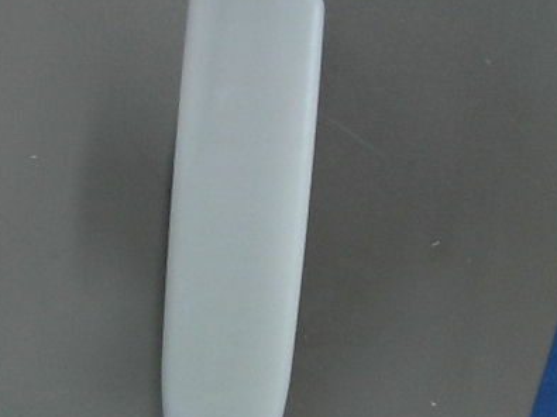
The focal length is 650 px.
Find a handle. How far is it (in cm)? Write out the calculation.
Location: (239, 247)
Edge pixels: (169, 243), (303, 254)
Apparent size = sqrt((303 - 169)^2 + (254 - 243)^2) = 134 px
Actual size: about 4.3 cm
Distance = focal length * actual size / apparent size = 650 * 4.3 / 134 = 20.9 cm
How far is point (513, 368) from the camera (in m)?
0.240
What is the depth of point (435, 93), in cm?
23.3
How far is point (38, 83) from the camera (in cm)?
23.7
